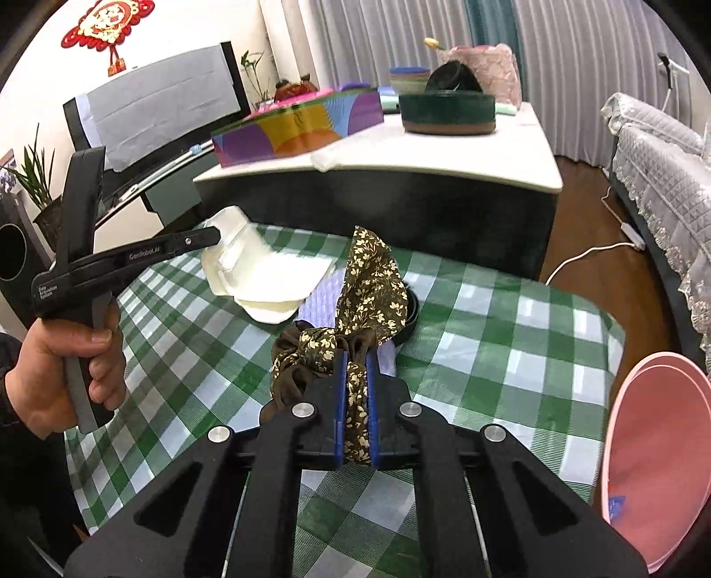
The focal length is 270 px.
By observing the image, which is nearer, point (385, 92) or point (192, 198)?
point (385, 92)

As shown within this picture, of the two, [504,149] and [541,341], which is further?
[504,149]

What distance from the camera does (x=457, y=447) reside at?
0.197ft

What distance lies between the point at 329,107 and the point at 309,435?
0.40 meters

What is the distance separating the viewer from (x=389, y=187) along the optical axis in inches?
9.77

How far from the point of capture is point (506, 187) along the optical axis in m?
0.18

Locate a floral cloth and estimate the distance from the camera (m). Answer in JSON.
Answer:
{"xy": [371, 289], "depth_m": 0.144}

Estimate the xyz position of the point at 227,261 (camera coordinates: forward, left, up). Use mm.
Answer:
(244, 124, 29)

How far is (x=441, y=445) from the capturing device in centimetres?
6.1

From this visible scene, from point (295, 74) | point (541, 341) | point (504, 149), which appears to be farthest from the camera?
point (295, 74)

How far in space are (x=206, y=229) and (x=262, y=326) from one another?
4.24 inches

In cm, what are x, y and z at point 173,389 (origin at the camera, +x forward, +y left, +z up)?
(21.3, 17.9, -9.6)

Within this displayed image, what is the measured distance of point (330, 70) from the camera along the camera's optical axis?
1679 millimetres

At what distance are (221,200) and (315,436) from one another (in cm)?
48.2

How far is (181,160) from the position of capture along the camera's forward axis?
1.10 meters

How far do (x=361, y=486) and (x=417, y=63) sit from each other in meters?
2.23

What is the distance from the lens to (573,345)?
16.7cm

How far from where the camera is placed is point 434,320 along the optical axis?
221 mm
